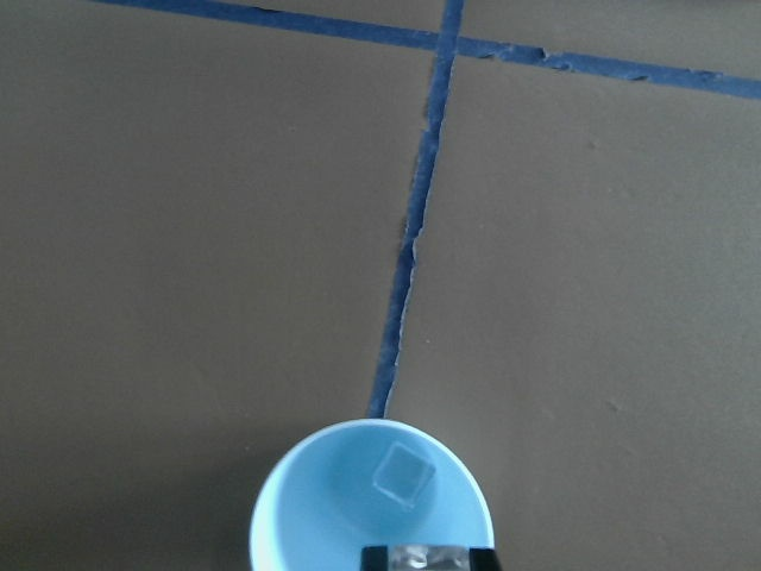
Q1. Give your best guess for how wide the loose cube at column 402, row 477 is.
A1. around 22 mm

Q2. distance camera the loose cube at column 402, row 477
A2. around 249 mm

